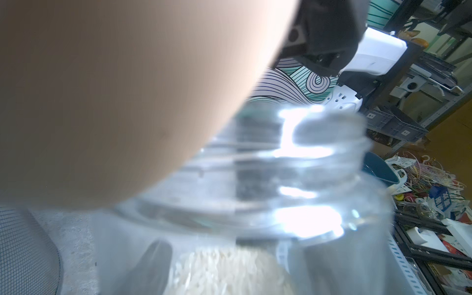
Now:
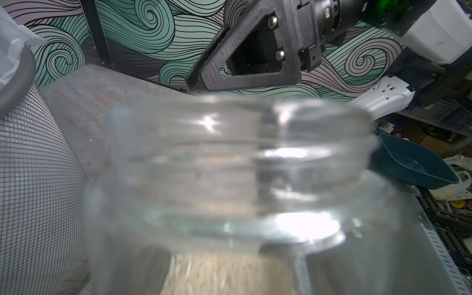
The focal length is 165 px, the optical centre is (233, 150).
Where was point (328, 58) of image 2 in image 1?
[292, 77]
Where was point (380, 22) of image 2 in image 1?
moved
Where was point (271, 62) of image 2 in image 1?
moved
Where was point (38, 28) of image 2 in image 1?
out of view
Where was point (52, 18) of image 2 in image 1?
out of view
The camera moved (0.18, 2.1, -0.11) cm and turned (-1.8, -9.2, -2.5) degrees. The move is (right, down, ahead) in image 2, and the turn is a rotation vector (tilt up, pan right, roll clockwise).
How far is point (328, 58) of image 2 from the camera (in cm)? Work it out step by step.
In image 1: (292, 77)
Lens distortion: small, but non-square pixels can throw off triangulation
Estimated depth: about 54.8 cm
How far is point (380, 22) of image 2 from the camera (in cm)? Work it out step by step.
In image 1: it moved, so can't triangulate
Estimated depth: about 18.4 cm
